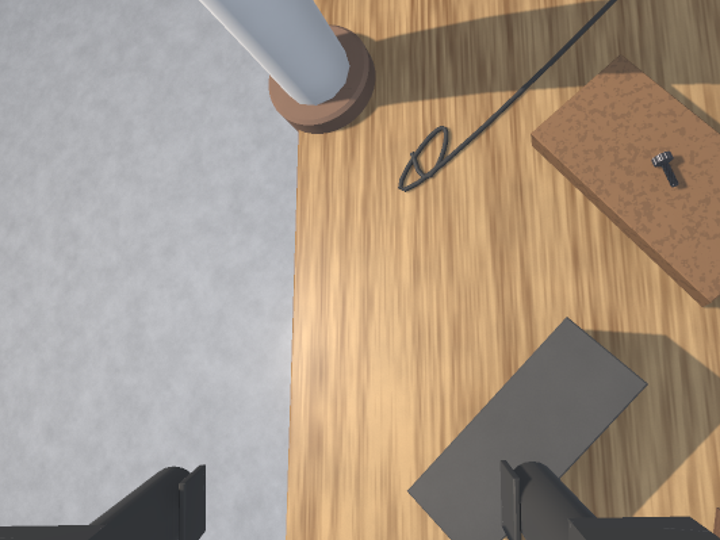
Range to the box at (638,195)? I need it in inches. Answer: 13.5
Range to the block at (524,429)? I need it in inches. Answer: 11.6
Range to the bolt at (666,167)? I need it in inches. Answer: 13.1
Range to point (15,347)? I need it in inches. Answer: 64.6
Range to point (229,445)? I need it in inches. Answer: 53.0
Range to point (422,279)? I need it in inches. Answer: 15.9
